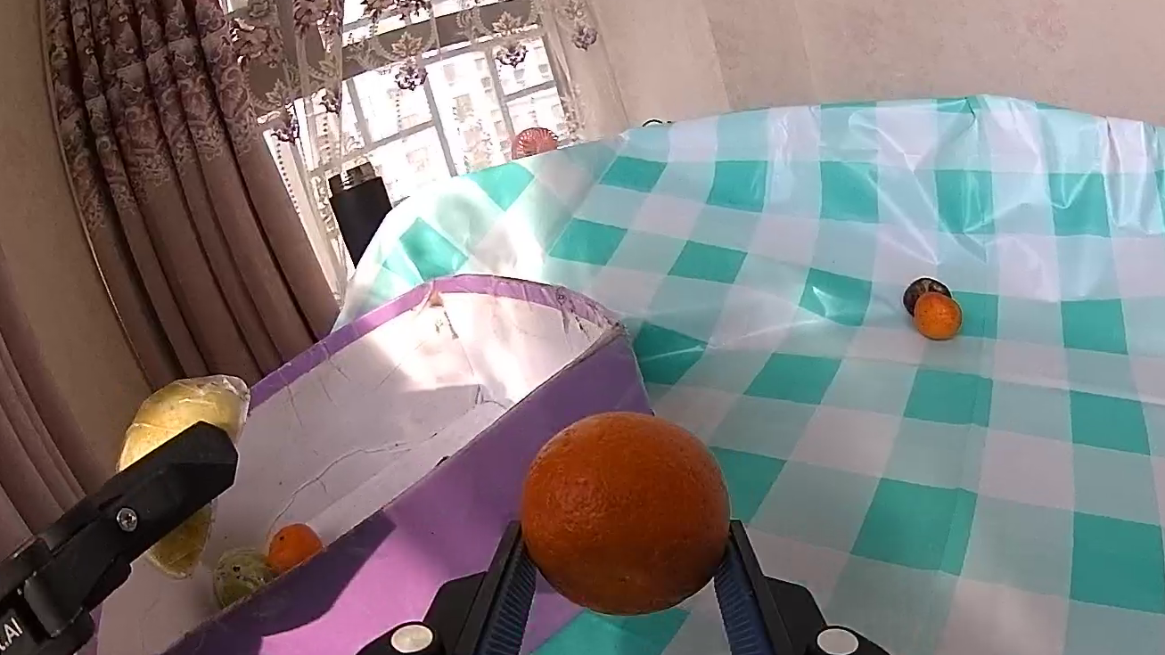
To centre the smaller orange at (297, 544), which direction would be productive to pan, right or left? Return JSON. Answer: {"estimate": "left"}
For a viewer looking at a mirror reflection of this photo, which item sits on the left-hand side, the smaller orange at (297, 544) or the large orange at (623, 495)? Return JSON. Answer: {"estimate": "the large orange"}
